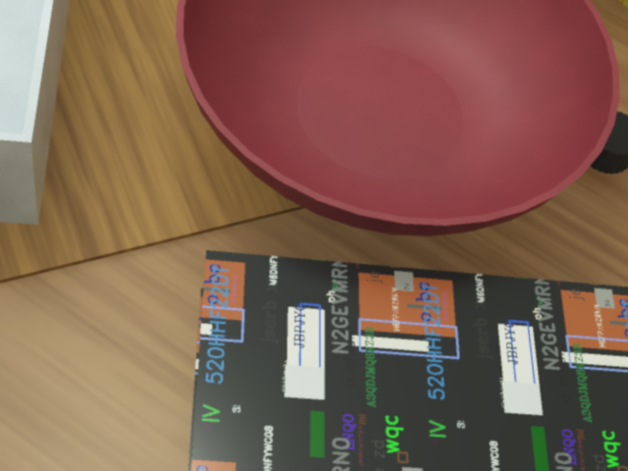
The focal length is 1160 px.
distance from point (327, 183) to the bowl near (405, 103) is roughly 62 millimeters
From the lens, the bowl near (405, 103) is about 528 millimeters away.
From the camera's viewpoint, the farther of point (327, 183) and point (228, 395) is point (327, 183).
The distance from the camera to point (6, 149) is 426 millimeters.
